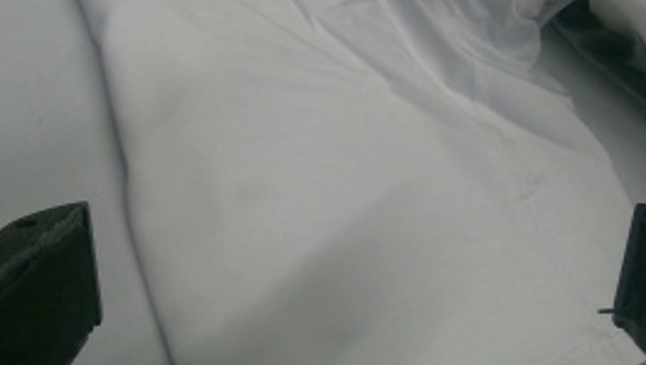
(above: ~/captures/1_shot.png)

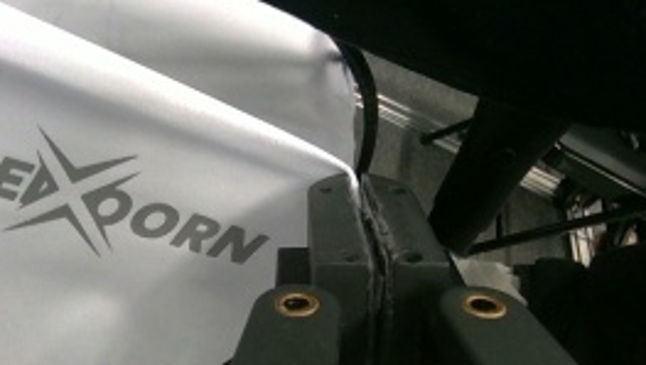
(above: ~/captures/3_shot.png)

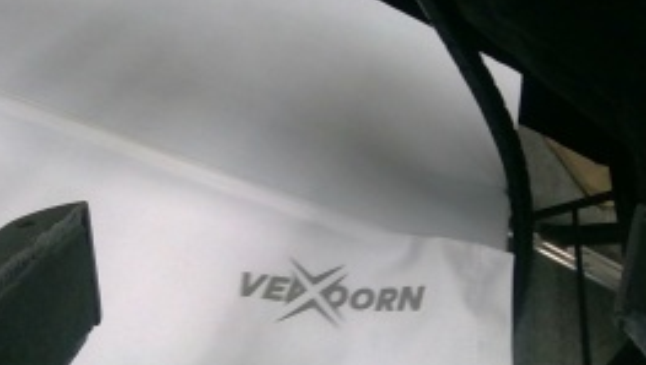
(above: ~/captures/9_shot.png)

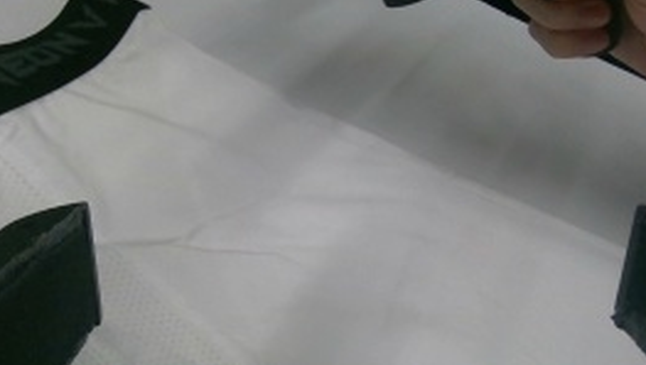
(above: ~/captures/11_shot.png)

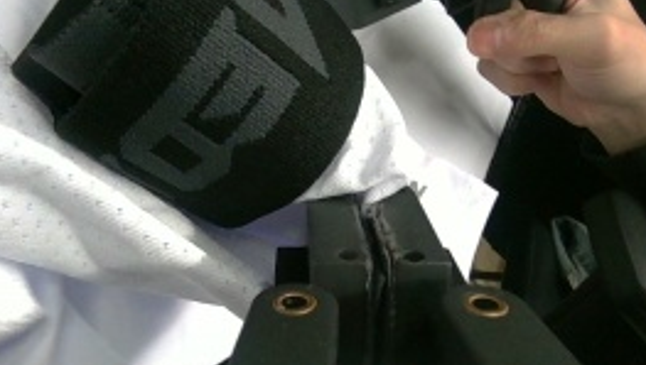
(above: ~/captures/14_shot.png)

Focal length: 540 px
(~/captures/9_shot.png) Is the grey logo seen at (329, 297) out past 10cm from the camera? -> Yes.
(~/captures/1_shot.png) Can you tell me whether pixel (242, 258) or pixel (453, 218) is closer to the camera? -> Pixel (242, 258).
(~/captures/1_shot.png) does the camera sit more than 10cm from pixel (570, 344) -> Yes.
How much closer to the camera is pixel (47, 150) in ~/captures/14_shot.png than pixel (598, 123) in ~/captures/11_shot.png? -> 27.6cm.
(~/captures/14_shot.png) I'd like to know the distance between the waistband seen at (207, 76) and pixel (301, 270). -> 3.5cm.
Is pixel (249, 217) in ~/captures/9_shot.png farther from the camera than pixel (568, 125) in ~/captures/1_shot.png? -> No.
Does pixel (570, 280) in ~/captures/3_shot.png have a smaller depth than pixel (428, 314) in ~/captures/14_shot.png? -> No.
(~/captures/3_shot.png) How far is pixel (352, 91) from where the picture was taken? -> 33.1cm.
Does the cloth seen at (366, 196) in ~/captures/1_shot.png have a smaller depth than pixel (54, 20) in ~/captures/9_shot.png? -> Yes.
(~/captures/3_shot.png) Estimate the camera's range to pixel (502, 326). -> 6.8cm.
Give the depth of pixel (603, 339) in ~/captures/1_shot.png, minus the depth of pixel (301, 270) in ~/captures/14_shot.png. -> 10.1cm.
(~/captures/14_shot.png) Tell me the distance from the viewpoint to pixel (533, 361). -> 6.2cm.
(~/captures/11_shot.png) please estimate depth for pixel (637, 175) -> 32.4cm.
